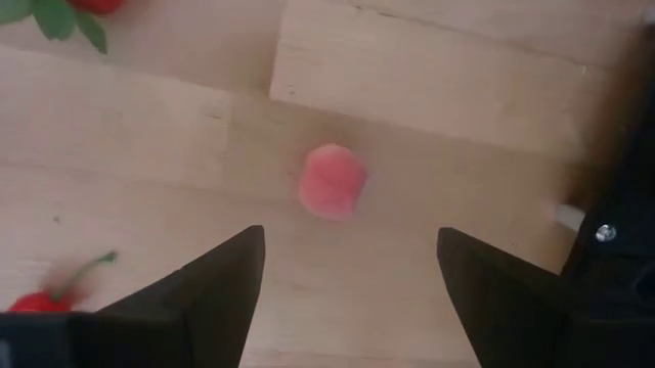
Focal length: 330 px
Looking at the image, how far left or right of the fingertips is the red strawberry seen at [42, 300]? Left: 15 centimeters.
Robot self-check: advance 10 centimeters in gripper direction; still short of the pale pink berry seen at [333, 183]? No.
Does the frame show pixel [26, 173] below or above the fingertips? Above.
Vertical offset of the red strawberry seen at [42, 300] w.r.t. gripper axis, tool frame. Down: 5 centimeters.
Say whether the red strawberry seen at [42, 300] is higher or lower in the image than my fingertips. Lower.
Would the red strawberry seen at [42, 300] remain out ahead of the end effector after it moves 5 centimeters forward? No.
